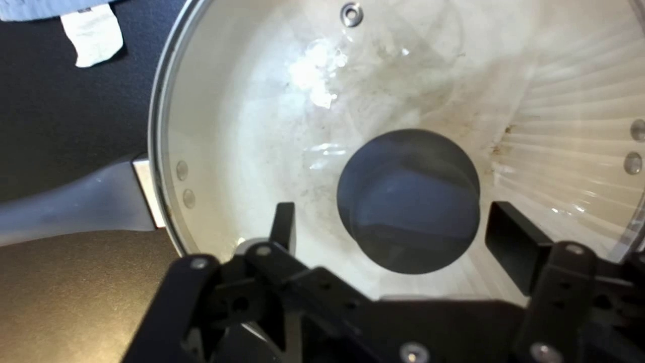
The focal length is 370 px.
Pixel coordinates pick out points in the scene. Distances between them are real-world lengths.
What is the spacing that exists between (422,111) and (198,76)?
0.479 feet

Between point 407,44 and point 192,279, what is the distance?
20.0 centimetres

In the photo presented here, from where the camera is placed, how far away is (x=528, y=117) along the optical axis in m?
0.246

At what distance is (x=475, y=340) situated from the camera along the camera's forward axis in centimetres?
8.3

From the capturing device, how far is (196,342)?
0.275 ft

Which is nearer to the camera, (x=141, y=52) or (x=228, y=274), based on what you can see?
(x=228, y=274)

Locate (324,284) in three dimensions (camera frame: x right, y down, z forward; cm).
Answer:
(0.0, 2.5, 9.3)

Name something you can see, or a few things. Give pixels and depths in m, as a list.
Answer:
- round dark knob (410,194): 0.147 m

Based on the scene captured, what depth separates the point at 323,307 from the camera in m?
0.085

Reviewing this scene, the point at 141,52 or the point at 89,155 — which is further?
the point at 89,155

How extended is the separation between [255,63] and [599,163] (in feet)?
0.723

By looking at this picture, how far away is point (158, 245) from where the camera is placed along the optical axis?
301 millimetres

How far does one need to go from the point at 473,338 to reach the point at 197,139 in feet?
0.652

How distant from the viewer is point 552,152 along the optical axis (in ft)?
0.794

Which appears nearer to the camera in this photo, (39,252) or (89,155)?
(89,155)

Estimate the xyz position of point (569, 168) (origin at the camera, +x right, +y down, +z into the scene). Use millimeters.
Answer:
(155, -9, 234)

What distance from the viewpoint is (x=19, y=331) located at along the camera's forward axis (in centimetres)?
34.0

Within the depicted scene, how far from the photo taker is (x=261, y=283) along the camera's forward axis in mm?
107
